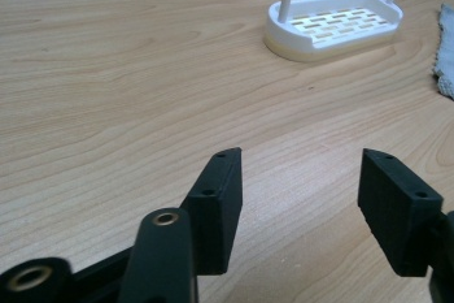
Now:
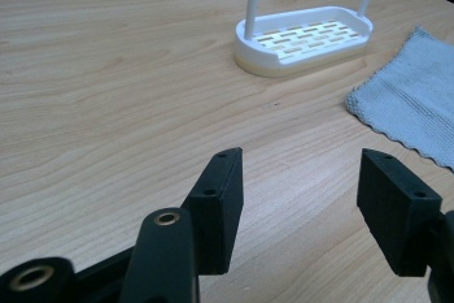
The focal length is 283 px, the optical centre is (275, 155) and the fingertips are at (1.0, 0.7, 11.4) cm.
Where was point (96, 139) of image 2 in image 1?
[136, 117]
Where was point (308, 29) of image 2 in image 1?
[337, 15]
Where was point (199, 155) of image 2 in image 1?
[238, 135]
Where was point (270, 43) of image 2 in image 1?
[301, 27]
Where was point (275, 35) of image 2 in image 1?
[305, 20]
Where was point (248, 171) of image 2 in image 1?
[289, 151]
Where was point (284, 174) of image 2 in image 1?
[325, 156]
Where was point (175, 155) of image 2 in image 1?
[215, 134]
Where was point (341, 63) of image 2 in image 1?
[370, 50]
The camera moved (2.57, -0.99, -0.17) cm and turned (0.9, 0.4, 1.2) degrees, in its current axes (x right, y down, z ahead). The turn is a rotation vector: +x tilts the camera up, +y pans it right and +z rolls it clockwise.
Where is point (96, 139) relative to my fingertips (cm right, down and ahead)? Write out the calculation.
Match in image 1: (136, 117)
Lens distortion: small
Corrected for the turn = (136, 117) rotated by (-0.9, -0.4, -1.2) degrees = (133, 124)
Shift in x = 133 − 96 = 37 px
Pixels from centre = 133 − 275 = -142 px
Depth = (focal length × move right − pixels from centre × move ahead) / shift = (283 × 2.57 − (-142) × (-0.17)) / 37 = (727.31 − 24.14) / 37 = 703.17 / 37 = 19.0 cm
Right of the camera = (x − centre x) × depth / focal length = (96 − 275) × 19.0 / 283 = -12.0 cm
Down from the camera = (y − centre y) × depth / focal length = (139 − 155) × 19.0 / 283 = -1.1 cm
From the fingertips = (right, down, depth) − fingertips = (-12.0, -1.1, 19.0) − (1.0, 0.7, 11.4) = (-13.0, -1.8, 7.6) cm
Between the fingers? no
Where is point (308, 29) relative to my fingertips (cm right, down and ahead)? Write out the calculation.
Match in image 1: (337, 15)
Lens distortion: small
Corrected for the turn = (337, 15) rotated by (-0.9, -0.4, -1.2) degrees = (332, 19)
Shift in x = 332 − 308 = 24 px
Pixels from centre = 332 − 275 = 57 px
Depth = (focal length × move right − pixels from centre × move ahead) / shift = (283 × 2.57 − 57 × (-0.17)) / 24 = (727.31 − (-9.69)) / 24 = 737 / 24 = 30.7 cm
Right of the camera = (x − centre x) × depth / focal length = (308 − 275) × 30.7 / 283 = 3.6 cm
Down from the camera = (y − centre y) × depth / focal length = (29 − 155) × 30.7 / 283 = -13.7 cm
From the fingertips = (right, down, depth) − fingertips = (3.6, -13.7, 30.7) − (1.0, 0.7, 11.4) = (2.6, -14.4, 19.3) cm
Between the fingers? no
